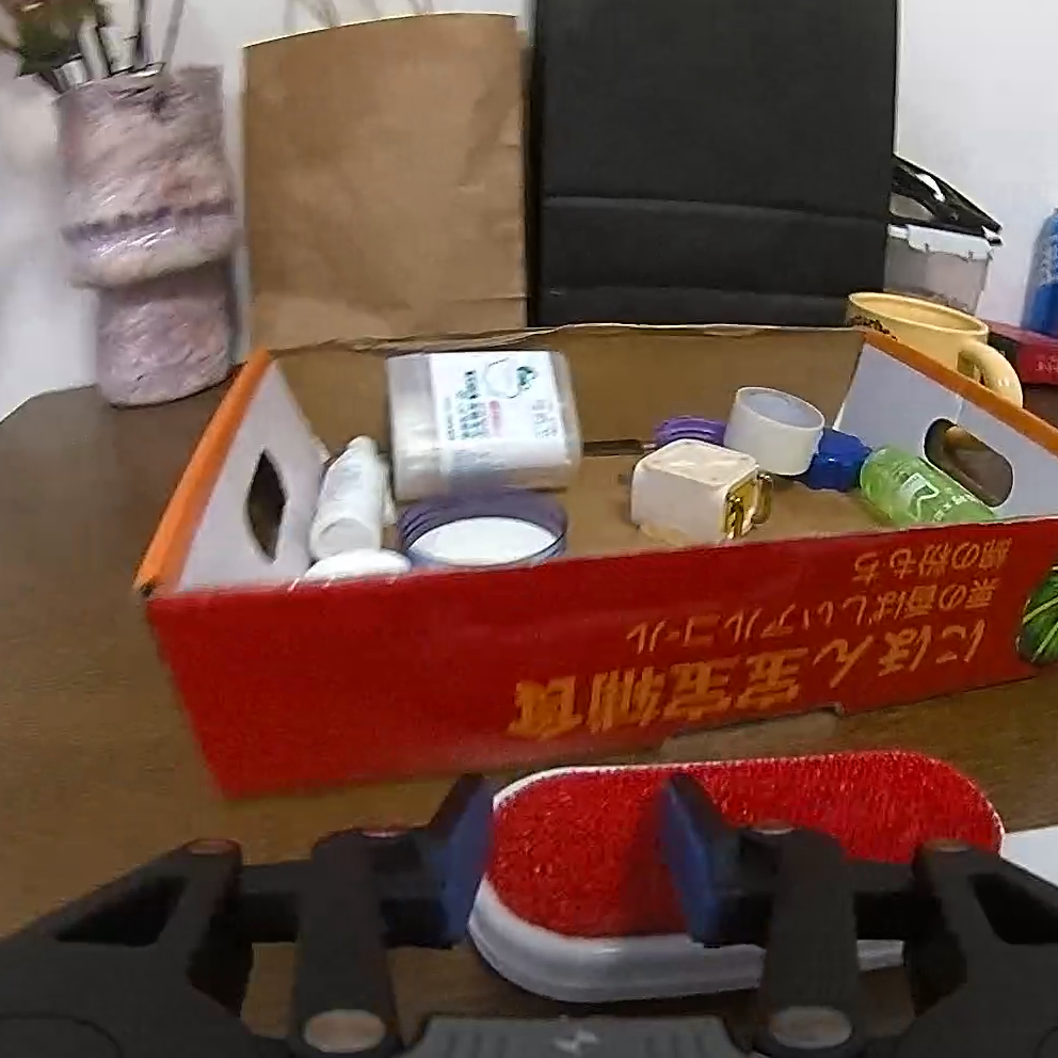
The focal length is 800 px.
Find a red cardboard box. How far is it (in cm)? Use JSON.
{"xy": [639, 639], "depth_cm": 20.5}
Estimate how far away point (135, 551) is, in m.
0.33
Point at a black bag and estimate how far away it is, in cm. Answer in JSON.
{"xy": [708, 127], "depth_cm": 46.6}
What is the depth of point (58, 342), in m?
0.56
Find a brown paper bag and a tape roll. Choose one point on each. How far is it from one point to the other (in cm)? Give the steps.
Brown paper bag: at (383, 180), depth ~ 49.3 cm
Tape roll: at (774, 428), depth ~ 35.4 cm
Difference across the image ~ 31.4 cm
Depth difference = 49.3 - 35.4 = 13.9 cm
Straight-line distance = sqrt(difference across the image**2 + depth difference**2) = sqrt(31.4**2 + 13.9**2) = 34.3 cm
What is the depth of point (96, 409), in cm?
50.7
